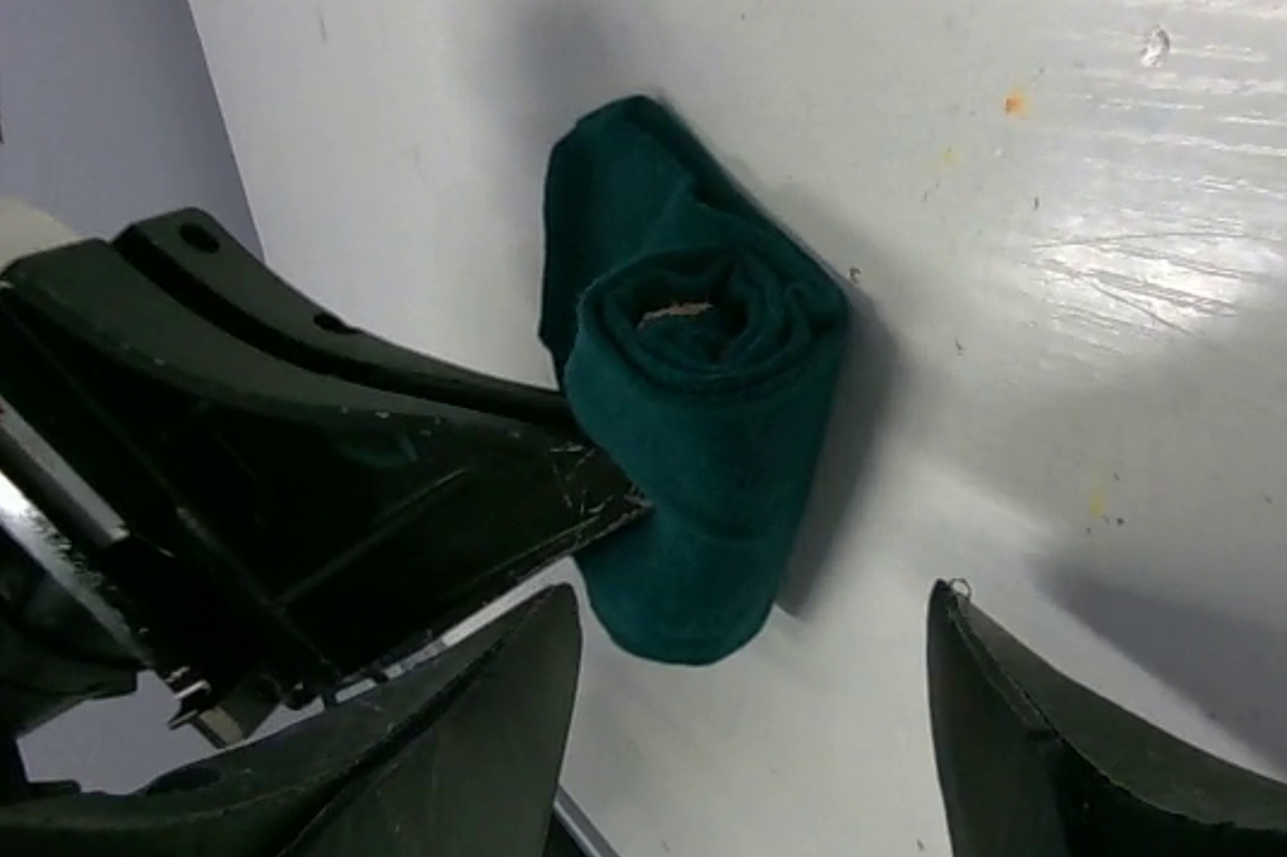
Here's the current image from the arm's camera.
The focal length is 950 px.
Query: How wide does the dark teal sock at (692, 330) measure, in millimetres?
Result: Somewhere near 50 millimetres.
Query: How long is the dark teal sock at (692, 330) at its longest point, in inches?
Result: 4.1 inches.
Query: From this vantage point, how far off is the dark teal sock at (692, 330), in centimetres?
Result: Approximately 16.4 centimetres.
